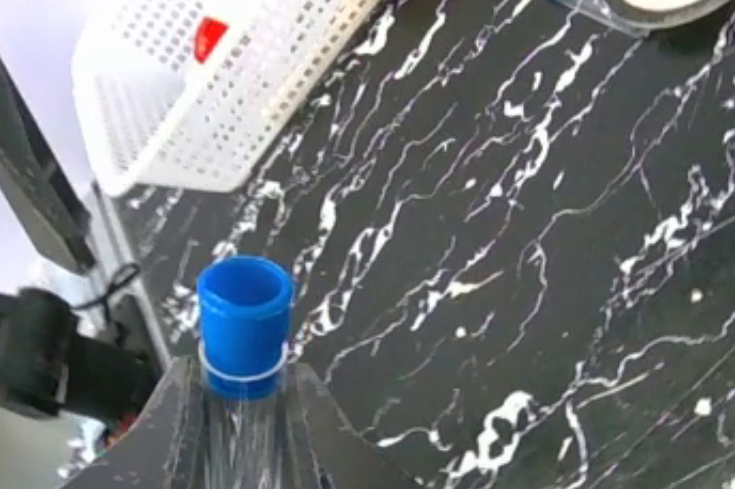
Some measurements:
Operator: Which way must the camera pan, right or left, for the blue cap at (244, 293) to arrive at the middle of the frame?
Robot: left
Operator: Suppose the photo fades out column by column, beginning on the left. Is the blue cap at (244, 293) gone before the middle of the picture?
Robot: yes
